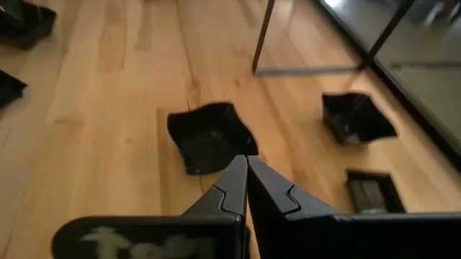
[INFO] the mid-table plate at (209, 137) horizontal offset from tool tip: 37 millimeters left
[INFO] the mid-table plate at (209, 137) distance along gripper axis: 184 millimeters
